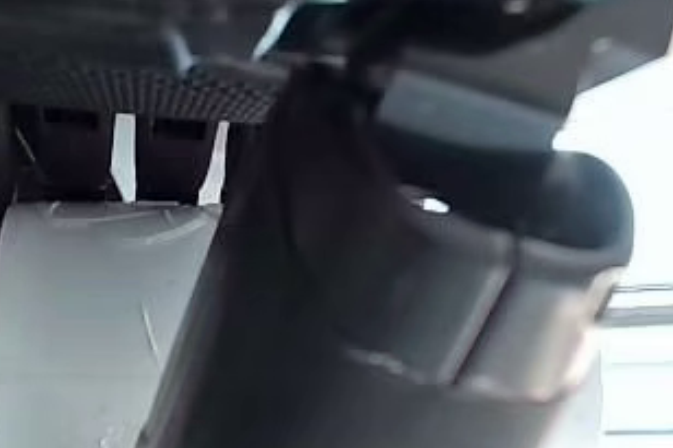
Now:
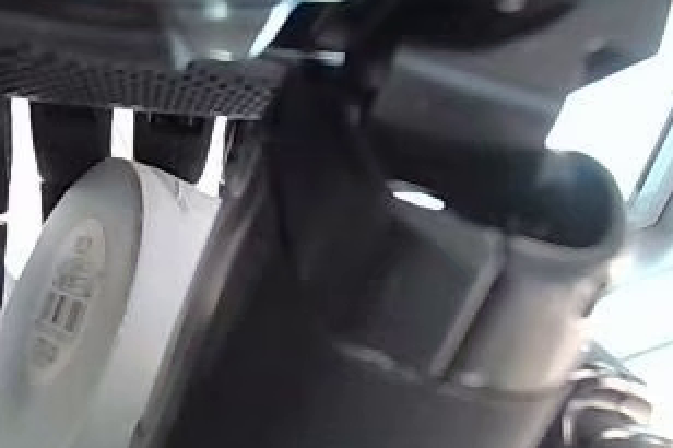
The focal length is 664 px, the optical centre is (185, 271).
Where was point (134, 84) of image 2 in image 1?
on the gripper
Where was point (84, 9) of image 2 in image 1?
on the gripper
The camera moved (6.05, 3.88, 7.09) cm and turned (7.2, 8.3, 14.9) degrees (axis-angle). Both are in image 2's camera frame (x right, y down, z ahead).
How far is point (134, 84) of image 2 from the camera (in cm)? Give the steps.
Same point in image 1: it moves with the camera, so can't triangulate
Depth ≈ 7.8 cm
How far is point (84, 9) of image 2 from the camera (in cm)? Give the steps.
Same point in image 1: it moves with the camera, so can't triangulate
Depth ≈ 5.4 cm
